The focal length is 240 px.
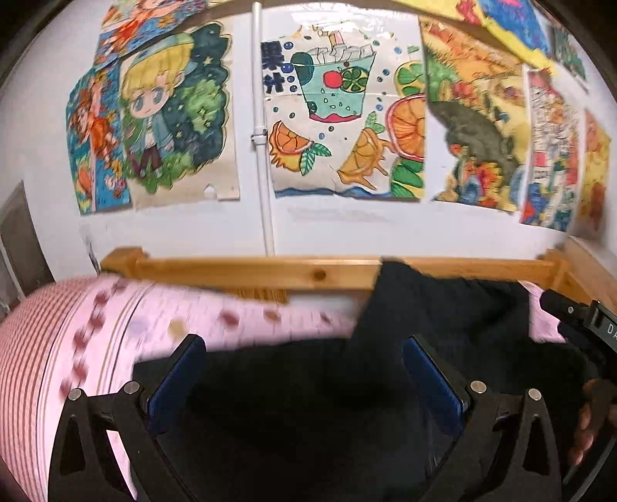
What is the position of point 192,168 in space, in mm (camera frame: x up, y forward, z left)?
(178, 362, 199)

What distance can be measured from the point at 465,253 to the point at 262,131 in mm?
450

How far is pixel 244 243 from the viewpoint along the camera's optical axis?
0.439m

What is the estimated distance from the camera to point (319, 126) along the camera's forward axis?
32.2cm

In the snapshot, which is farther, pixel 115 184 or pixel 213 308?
pixel 115 184

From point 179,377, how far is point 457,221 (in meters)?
0.478

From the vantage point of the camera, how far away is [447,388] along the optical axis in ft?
0.217

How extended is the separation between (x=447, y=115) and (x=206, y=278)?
0.512 m

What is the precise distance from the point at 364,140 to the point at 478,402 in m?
0.369

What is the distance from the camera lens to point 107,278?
0.648 feet

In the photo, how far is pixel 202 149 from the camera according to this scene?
34.4 centimetres

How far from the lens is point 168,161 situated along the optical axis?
1.159 ft

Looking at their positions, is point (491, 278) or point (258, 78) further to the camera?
point (491, 278)

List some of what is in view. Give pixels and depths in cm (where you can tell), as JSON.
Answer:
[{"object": "pink patterned bed sheet", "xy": [115, 321], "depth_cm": 15.8}, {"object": "large black padded jacket", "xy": [443, 317]}, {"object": "wooden bed rail", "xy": [250, 270], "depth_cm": 39.4}, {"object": "white pipe", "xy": [262, 154], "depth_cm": 35.0}]

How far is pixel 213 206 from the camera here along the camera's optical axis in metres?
0.401

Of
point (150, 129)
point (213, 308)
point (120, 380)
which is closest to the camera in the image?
point (120, 380)

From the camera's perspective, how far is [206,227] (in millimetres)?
424

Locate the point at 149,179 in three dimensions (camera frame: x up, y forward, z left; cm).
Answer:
(17.5, 37.1, 30.4)
